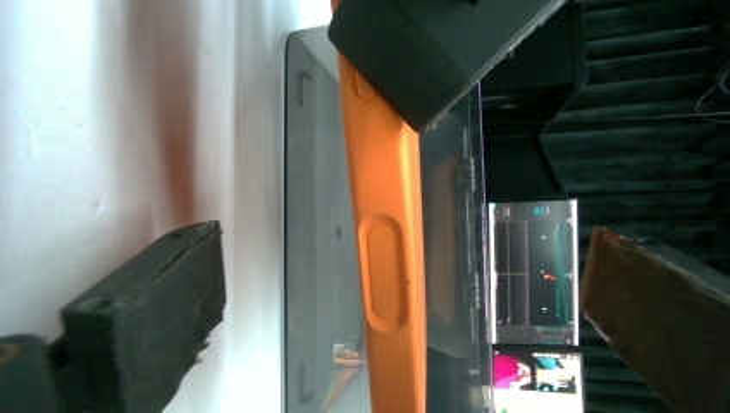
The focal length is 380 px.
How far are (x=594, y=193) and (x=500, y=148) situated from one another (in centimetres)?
61.9

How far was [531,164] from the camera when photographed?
1606mm

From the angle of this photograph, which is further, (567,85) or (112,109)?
(567,85)

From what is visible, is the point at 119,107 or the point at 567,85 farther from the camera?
the point at 567,85

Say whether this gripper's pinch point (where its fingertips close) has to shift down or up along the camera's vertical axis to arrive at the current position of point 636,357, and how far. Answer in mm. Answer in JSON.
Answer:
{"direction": "down", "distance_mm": 24}

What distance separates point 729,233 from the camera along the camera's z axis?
1.810 meters

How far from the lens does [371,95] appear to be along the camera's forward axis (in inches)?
2.52

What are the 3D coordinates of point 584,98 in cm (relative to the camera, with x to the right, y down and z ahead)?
(109.2, -53.4, 184.8)

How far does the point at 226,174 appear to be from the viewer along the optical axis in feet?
0.484

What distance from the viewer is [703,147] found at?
1.784 metres

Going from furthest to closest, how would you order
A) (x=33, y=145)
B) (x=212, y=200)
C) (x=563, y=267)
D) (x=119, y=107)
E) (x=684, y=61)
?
(x=684, y=61), (x=563, y=267), (x=212, y=200), (x=119, y=107), (x=33, y=145)

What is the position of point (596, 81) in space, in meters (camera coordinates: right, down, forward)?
(1.142, -0.615, 1.831)

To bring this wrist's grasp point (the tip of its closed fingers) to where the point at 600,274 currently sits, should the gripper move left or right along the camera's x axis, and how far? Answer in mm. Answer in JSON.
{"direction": "right", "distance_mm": 44}

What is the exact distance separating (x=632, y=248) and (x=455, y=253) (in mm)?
250

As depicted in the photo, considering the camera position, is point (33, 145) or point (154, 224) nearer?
point (33, 145)

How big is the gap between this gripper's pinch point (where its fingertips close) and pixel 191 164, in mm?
73

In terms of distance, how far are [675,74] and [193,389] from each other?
235.1 cm

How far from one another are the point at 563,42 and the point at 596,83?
71.5 centimetres

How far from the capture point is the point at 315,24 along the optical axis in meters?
0.245

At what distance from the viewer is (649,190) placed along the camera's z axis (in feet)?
6.071

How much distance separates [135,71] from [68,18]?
0.020 meters

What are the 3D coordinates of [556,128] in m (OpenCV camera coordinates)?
(0.977, -0.398, 1.894)

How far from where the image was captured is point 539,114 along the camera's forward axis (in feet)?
5.478

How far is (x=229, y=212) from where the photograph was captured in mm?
148

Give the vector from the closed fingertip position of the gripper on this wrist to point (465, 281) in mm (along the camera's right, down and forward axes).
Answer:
(78, 58, 211)

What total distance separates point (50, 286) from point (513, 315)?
167.2 centimetres

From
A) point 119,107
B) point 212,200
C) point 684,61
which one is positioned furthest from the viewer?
point 684,61
